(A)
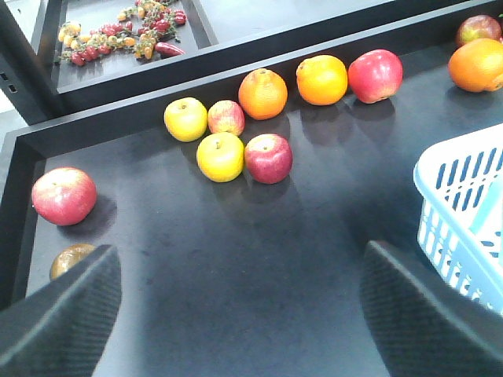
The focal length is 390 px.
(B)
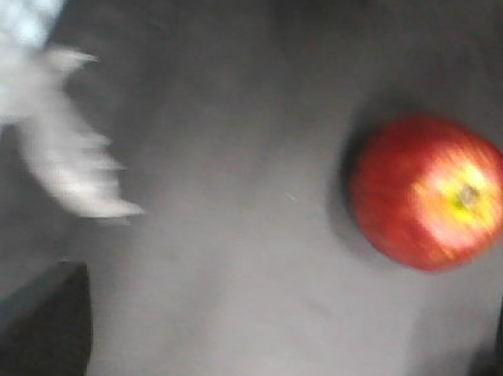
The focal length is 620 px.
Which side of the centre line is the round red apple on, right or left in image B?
Right.
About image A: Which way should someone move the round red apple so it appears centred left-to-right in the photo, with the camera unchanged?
Right.
